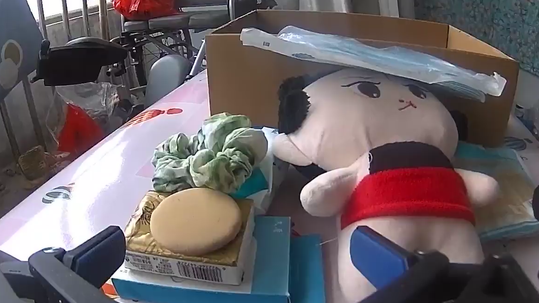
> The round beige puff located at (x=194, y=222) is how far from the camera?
18cm
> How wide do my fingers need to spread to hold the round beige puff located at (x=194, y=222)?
5cm
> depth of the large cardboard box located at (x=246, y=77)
37cm
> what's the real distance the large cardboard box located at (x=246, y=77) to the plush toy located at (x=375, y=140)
19cm
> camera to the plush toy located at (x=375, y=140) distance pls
22cm
